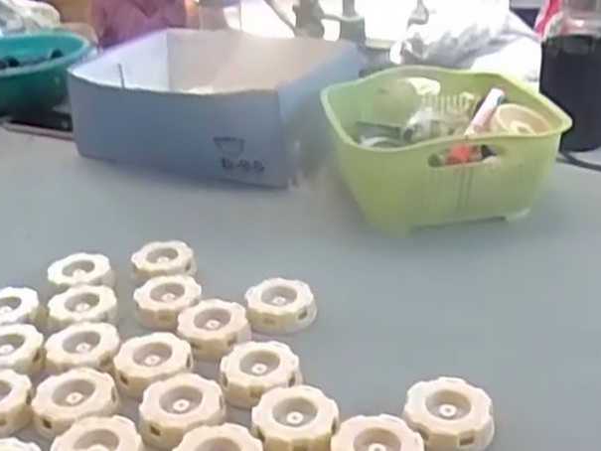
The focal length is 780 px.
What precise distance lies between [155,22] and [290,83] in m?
0.637

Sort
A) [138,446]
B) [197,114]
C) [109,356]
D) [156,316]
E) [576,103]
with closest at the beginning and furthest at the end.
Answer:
[138,446]
[109,356]
[156,316]
[197,114]
[576,103]

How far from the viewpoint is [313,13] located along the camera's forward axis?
69.99 inches

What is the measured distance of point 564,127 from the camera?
0.792m

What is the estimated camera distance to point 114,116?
39.29 inches

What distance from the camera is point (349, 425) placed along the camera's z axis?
0.543 metres

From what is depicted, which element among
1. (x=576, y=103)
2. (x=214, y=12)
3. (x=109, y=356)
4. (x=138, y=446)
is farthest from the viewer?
(x=214, y=12)

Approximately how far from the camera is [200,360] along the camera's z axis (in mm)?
642

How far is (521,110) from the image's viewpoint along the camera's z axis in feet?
2.711

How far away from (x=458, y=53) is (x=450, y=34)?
61mm

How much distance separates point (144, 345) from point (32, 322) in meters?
0.120

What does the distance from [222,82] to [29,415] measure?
75.7cm

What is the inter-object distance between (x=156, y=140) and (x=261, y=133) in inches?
5.74

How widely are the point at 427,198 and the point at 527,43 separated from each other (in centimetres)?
117.4

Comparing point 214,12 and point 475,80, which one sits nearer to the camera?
point 475,80

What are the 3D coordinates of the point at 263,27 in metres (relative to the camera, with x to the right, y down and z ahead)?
(-0.083, -0.449, 1.773)

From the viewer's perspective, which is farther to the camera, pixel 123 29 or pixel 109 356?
pixel 123 29

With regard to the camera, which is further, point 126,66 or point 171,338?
point 126,66

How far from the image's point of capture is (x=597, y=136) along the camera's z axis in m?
1.148

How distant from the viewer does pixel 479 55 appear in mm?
1885

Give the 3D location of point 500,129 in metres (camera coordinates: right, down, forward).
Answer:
(0.201, -0.097, 0.795)

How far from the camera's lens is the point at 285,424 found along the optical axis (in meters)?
0.555

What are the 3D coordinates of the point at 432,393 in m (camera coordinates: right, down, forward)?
(0.094, 0.121, 0.563)
